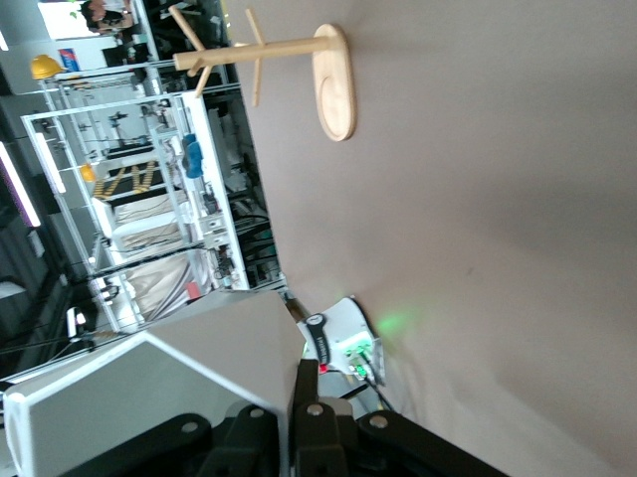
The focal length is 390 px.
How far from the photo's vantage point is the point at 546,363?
51.6cm

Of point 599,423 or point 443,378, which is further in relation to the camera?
point 443,378

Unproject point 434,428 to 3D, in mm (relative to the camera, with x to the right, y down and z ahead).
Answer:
(264, 440, 891)

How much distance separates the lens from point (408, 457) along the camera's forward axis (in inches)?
3.71

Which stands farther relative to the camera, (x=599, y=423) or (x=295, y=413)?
(x=599, y=423)

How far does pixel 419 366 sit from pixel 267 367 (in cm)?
80.3

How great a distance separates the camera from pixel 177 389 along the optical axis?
0.529 feet

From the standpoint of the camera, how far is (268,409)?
4.65 inches

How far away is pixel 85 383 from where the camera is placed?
0.139 metres

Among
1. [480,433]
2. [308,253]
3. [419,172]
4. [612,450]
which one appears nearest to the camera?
[612,450]

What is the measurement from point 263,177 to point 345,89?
2.980 ft

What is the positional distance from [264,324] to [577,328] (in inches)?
17.38

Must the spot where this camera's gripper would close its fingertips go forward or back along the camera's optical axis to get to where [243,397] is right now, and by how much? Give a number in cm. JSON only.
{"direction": "back", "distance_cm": 4.1}

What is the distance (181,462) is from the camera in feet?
0.339

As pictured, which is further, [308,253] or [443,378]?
[308,253]

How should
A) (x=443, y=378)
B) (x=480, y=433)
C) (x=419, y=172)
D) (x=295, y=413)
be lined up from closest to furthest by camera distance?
(x=295, y=413)
(x=419, y=172)
(x=480, y=433)
(x=443, y=378)

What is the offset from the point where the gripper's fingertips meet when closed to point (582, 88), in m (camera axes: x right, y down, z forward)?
(0.268, -0.208, 0.210)

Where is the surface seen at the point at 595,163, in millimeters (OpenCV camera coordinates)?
(275, -77, 381)

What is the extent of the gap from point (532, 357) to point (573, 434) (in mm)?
109

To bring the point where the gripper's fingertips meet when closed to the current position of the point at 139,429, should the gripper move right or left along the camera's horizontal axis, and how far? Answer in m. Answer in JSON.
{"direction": "left", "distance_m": 0.060}

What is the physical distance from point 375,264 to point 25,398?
2.678 feet

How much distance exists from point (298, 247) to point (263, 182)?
37.4 centimetres

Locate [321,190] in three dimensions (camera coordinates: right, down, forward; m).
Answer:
(0.003, -0.140, 1.083)

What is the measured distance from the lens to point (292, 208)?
138.7 cm

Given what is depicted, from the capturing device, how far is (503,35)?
0.434 metres

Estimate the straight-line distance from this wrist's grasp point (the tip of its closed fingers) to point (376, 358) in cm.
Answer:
94.8

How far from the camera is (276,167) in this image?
55.87 inches
